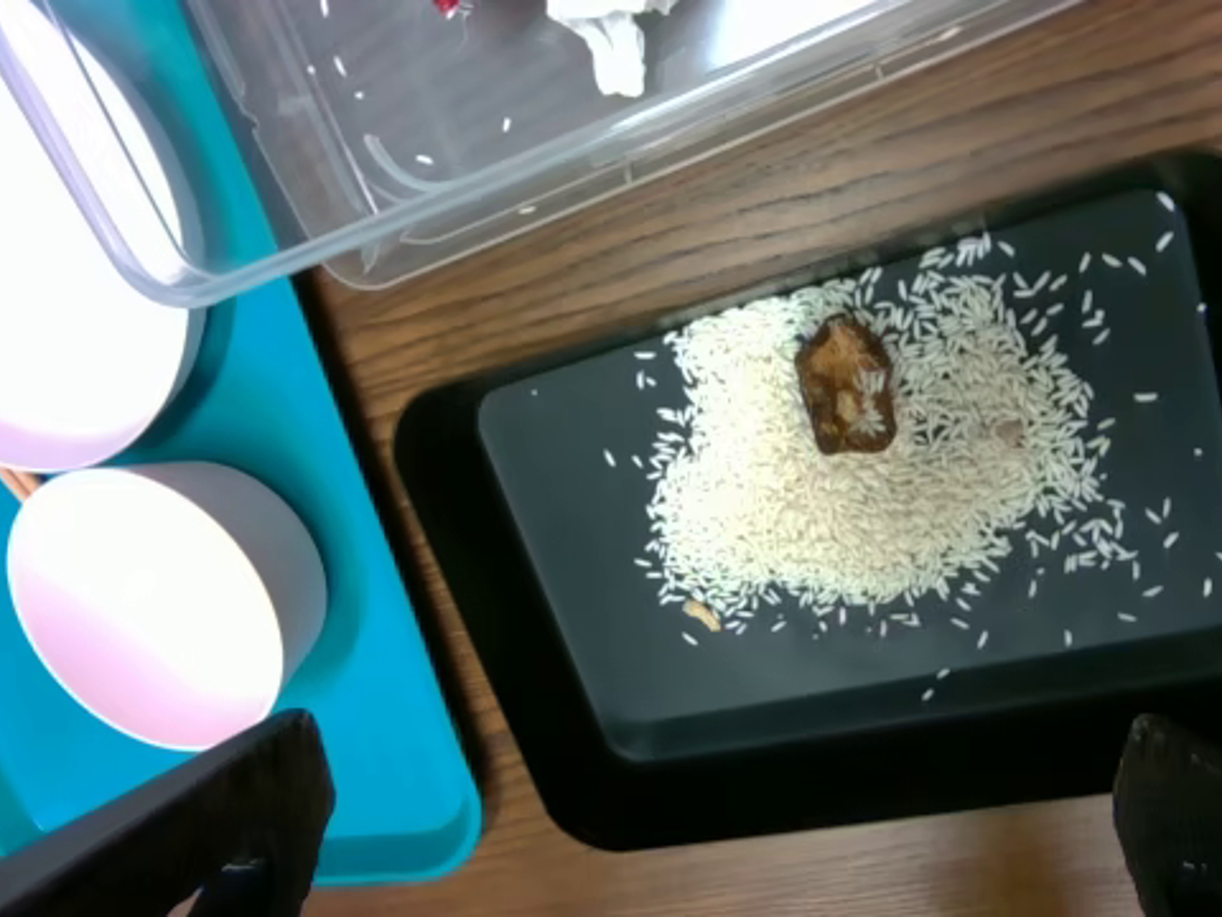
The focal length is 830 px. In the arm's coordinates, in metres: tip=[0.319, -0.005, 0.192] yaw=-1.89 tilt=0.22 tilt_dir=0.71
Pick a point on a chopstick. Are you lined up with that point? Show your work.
Chopstick: at (8, 475)
Spot straight below the gripper: (827, 400)
Offset right in the image ≈ -0.356 m
Offset up in the image ≈ -0.060 m
Image right, in the arm's axes = (cos(yaw), sin(yaw)) = (cos(-1.89), sin(-1.89)) = (-0.314, -0.949)
Image up, in the arm's axes = (-sin(yaw), cos(yaw)) = (0.949, -0.314)
Move = offset right · image right + offset up · image up = -0.356 · (-0.314, -0.949) + (-0.060) · (0.949, -0.314) = (0.055, 0.357) m
Goal = tip + move = (0.319, -0.005) + (0.055, 0.357) = (0.374, 0.352) m
Distance to move = √(0.055² + 0.357²) = 0.361 m
Lined up (within 0.02 m)? 0.361 ≥ 0.02, so no
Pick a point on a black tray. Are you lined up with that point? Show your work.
Black tray: at (752, 734)
Spot straight below the gripper: (827, 400)
Offset right in the image ≈ -0.024 m
Offset up in the image ≈ -0.144 m
Image right, in the arm's axes = (cos(yaw), sin(yaw)) = (cos(-1.89), sin(-1.89)) = (-0.314, -0.949)
Image up, in the arm's axes = (-sin(yaw), cos(yaw)) = (0.949, -0.314)
Move = offset right · image right + offset up · image up = -0.024 · (-0.314, -0.949) + (-0.144) · (0.949, -0.314) = (-0.129, 0.068) m
Goal = tip + move = (0.319, -0.005) + (-0.129, 0.068) = (0.190, 0.063) m
Distance to move = √((-0.129)² + 0.068²) = 0.146 m
Lined up (within 0.02 m)? 0.146 ≥ 0.02, so no
